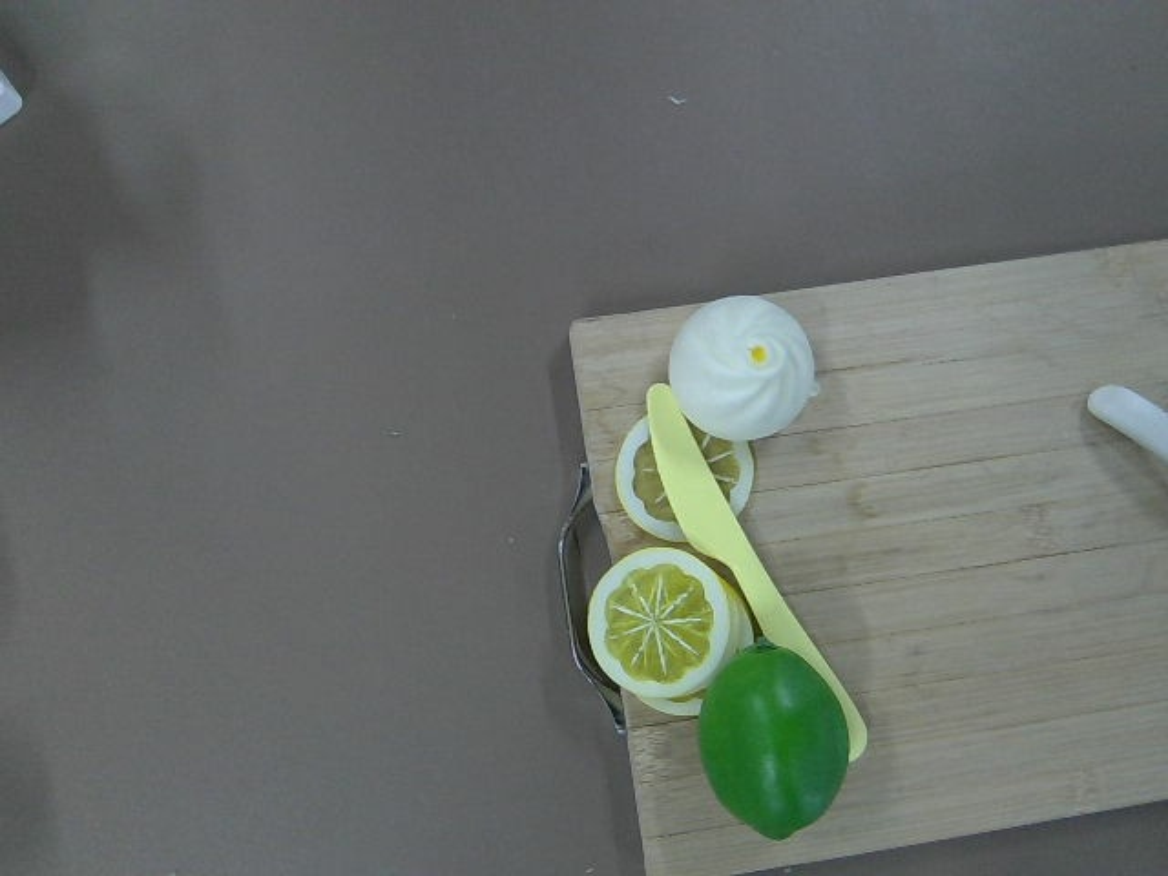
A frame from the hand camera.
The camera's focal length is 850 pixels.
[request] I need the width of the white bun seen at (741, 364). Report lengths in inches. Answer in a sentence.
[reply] Measured across, the white bun seen at (741, 364) comes to 2.3 in.
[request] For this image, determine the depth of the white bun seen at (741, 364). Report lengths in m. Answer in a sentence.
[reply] Measured from the camera, the white bun seen at (741, 364) is 0.330 m away.
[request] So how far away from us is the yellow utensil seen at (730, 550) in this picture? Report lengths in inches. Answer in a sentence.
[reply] In this image, the depth of the yellow utensil seen at (730, 550) is roughly 13.8 in.
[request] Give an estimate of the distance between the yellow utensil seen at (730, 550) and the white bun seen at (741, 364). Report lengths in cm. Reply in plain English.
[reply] Straight-line distance, the yellow utensil seen at (730, 550) to the white bun seen at (741, 364): 7.8 cm.
